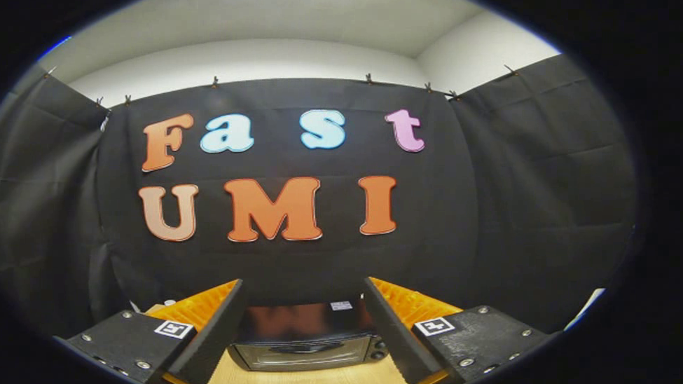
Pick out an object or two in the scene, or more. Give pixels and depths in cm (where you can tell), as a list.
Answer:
- toaster oven (306, 343): 38.7 cm
- small pale sticker (341, 305)
- black cloth wall (516, 187)

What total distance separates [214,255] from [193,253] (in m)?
0.10

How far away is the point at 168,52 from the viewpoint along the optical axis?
47.81 inches

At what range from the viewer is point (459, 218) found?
111.8cm

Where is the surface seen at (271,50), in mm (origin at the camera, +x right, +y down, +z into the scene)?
(-525, -1401, 1525)

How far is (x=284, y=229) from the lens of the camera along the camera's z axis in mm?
913

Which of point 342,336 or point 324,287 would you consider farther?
point 324,287

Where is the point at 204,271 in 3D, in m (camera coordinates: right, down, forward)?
(-0.582, 0.396, 0.808)

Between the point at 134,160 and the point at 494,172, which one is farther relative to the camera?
the point at 494,172

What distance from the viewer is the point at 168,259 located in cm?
77.4

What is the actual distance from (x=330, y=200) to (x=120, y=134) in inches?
45.90

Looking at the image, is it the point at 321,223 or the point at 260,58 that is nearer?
the point at 321,223

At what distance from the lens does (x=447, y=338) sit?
6.5cm

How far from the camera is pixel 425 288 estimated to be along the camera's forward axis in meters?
1.03

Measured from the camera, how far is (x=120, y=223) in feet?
2.28

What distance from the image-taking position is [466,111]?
1210mm

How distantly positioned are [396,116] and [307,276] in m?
0.99

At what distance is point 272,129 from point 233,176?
0.30 m
